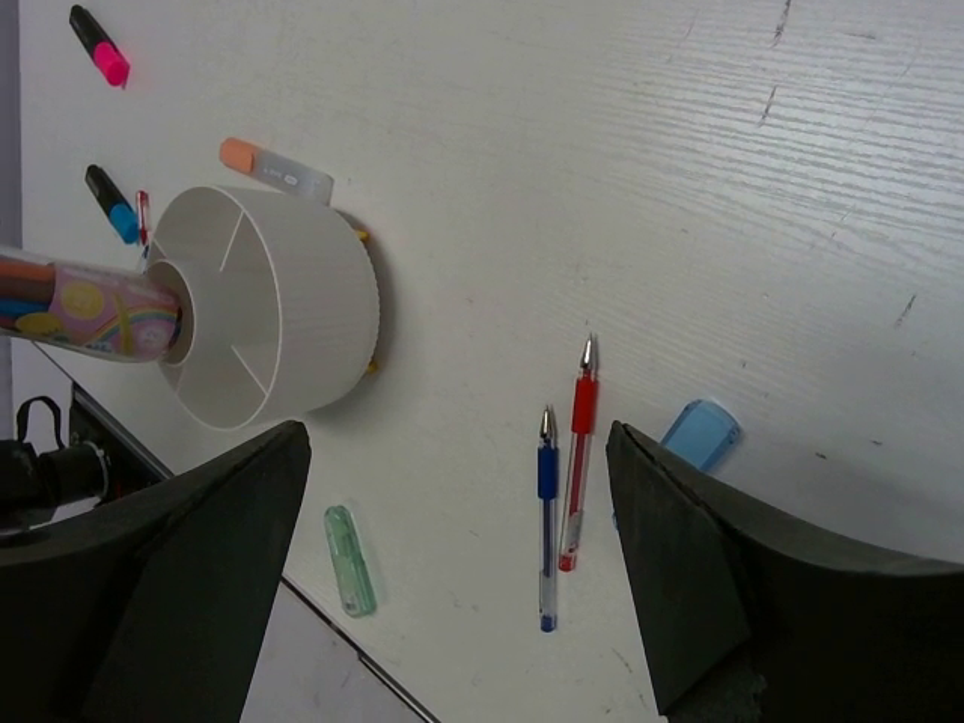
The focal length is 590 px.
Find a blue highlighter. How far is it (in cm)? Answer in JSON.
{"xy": [112, 202], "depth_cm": 57.8}
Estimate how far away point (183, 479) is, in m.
0.10
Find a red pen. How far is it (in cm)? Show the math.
Position in the image: (588, 384)
Opposite edges: (566, 571), (592, 336)
Size in pixels = √((592 - 566)² + (571 - 336)²) = 236 px
Actual size ≈ 13.7 cm
Distance from the camera = focal length · actual size / size in pixels = 590 · 13.7 / 236 = 34.2 cm
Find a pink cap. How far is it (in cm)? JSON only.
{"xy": [109, 59], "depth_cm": 54.1}
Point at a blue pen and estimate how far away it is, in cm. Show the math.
Position in the image: (547, 490)
Opposite edges: (548, 407), (548, 631)
Size in pixels = 631 - 407 = 224 px
Actual size ≈ 13.7 cm
Distance from the camera = focal length · actual size / size in pixels = 590 · 13.7 / 224 = 36.1 cm
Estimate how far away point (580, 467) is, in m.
0.33
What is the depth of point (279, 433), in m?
0.13
